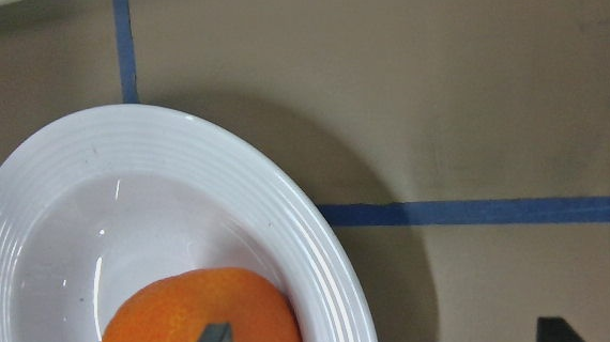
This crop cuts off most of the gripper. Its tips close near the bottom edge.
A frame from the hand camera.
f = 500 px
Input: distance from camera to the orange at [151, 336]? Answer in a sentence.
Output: That's 17.4cm.
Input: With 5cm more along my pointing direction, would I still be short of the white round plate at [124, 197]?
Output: yes
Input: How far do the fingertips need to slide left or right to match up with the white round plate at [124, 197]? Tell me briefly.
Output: Close to 11.5cm left.
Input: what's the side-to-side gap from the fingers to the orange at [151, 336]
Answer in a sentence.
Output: That's 7.9cm left.
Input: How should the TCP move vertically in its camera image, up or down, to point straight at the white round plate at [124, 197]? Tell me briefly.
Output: Up.
